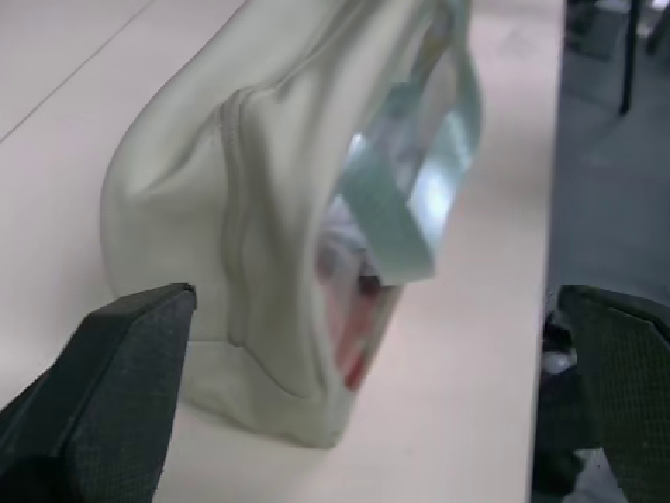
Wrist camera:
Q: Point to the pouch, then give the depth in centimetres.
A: <286, 205>, 15.6 cm
